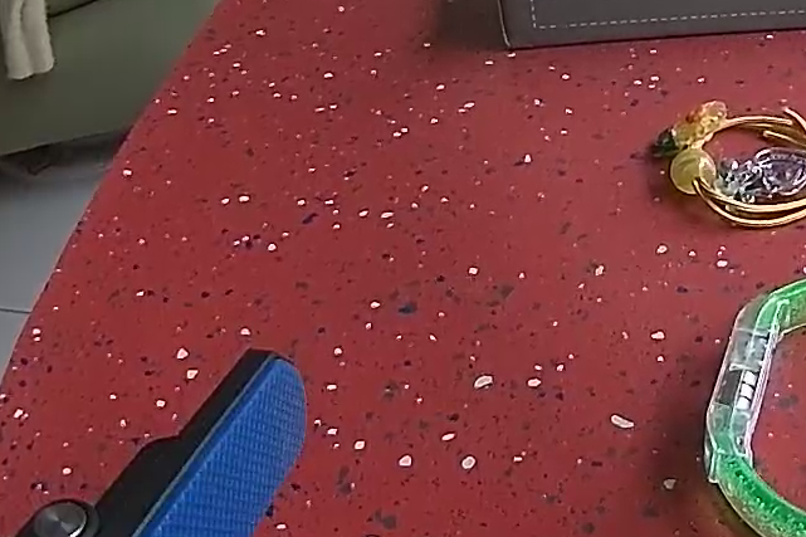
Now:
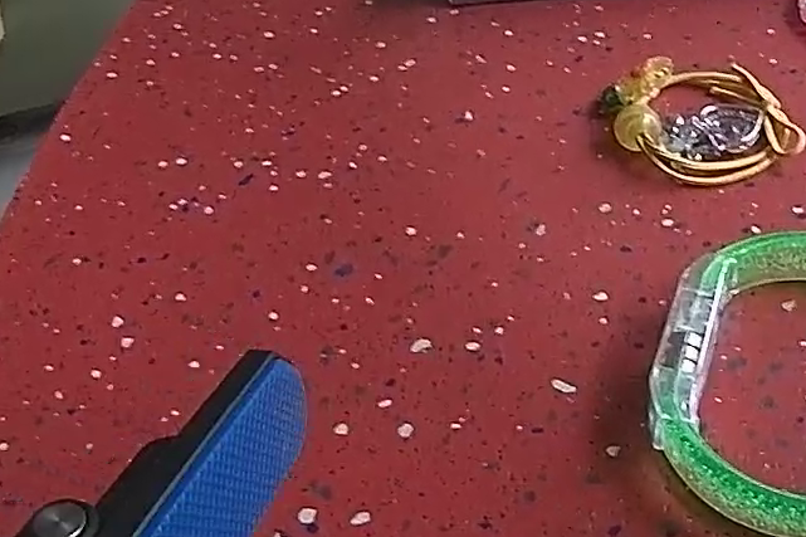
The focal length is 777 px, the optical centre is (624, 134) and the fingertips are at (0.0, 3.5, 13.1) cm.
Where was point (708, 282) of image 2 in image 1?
[762, 322]
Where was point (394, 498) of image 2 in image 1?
[457, 529]
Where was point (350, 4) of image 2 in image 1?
[408, 46]
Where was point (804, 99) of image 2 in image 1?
out of view
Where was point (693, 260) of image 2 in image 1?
[747, 301]
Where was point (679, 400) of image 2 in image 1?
[734, 436]
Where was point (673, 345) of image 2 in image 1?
[729, 383]
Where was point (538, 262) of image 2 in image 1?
[597, 302]
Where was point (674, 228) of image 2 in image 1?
[729, 269]
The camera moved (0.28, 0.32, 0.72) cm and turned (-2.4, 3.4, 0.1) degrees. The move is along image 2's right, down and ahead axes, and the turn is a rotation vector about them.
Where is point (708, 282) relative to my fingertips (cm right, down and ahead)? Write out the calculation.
Match in image 1: (762, 322)
Lens distortion: small
Without the rotation = (762, 322) rotated by (2.4, -3.4, -0.1) degrees = (714, 286)
Shift in x = 714 - 708 = 6 px, too small to triangulate
Depth ~ 17.1 cm
Right of the camera = (x - centre x) * depth / focal length = (708 - 624) * 17.1 / 777 = 1.8 cm
Down from the camera = (y - centre y) * depth / focal length = (282 - 134) * 17.1 / 777 = 3.3 cm
Offset = (right, down, depth) - fingertips = (1.8, 3.3, 17.1) - (0.0, 3.5, 13.1) = (1.8, -0.2, 4.0) cm
If I closed now, would that point be between the fingertips? no
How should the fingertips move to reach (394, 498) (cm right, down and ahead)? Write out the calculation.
Match in image 1: (457, 529)
Lens distortion: too large to triangulate
Depth ~ 14.6 cm
Right of the camera ~ -4.9 cm
Down from the camera ~ 7.7 cm
Offset = (right, down, depth) - fingertips = (-4.9, 7.7, 14.6) - (0.0, 3.5, 13.1) = (-4.9, 4.2, 1.5) cm
If I closed now, would that point be between the fingertips? no
